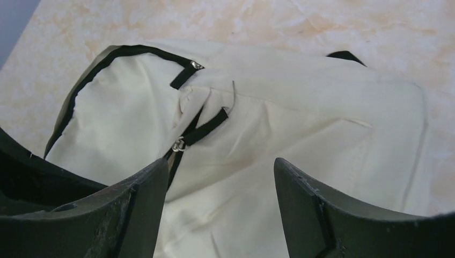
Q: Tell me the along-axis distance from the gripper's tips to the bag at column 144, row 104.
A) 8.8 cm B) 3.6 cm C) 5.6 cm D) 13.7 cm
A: D
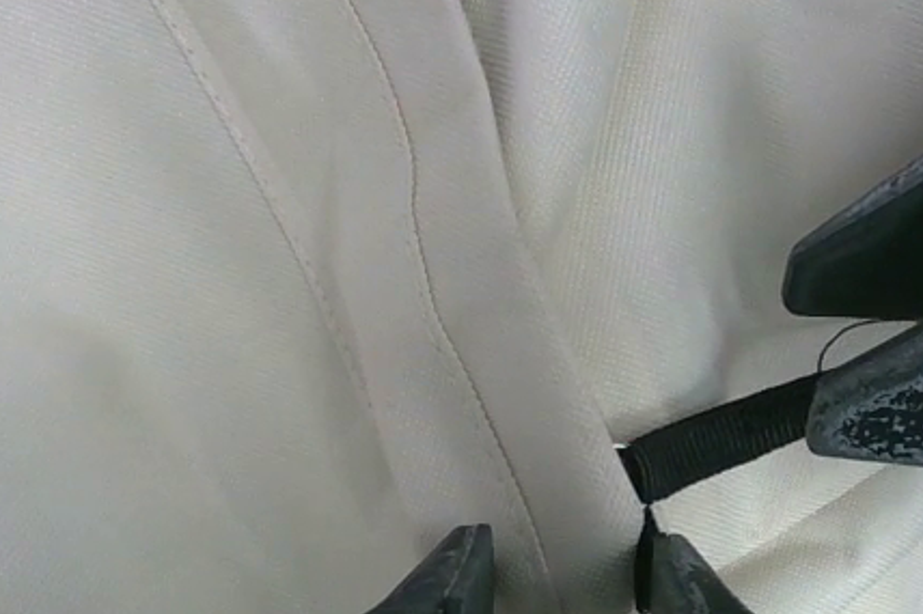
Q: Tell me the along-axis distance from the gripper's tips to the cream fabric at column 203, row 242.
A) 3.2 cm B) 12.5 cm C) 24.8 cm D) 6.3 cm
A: D
